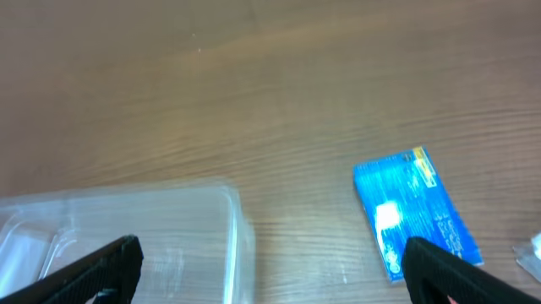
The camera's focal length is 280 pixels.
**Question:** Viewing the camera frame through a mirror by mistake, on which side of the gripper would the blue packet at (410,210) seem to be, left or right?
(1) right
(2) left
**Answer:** 2

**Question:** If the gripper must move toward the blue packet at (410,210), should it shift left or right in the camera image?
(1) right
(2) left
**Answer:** 1

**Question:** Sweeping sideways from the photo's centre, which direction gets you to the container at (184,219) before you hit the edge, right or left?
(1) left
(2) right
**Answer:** 1

